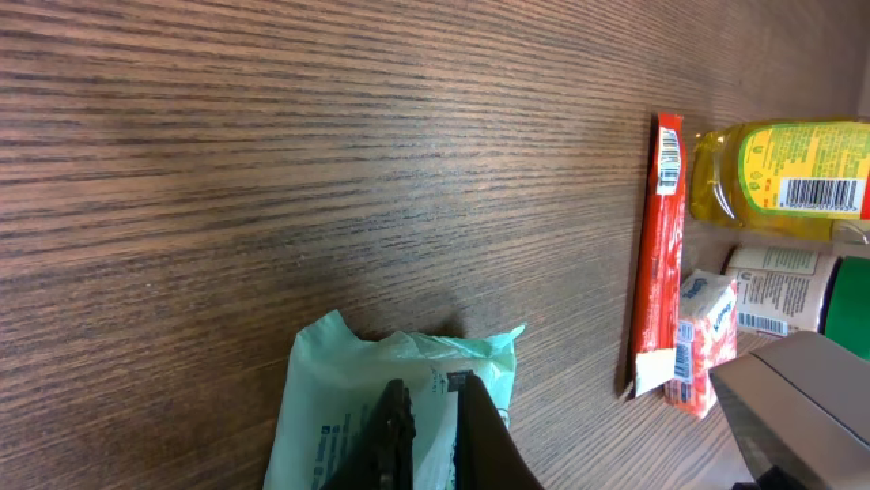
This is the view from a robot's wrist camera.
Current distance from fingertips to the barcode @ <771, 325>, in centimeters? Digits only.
31.1
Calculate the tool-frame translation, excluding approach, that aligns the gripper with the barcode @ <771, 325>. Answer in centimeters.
right: 23.1 / down: 11.0
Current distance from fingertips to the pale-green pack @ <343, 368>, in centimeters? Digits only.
2.1
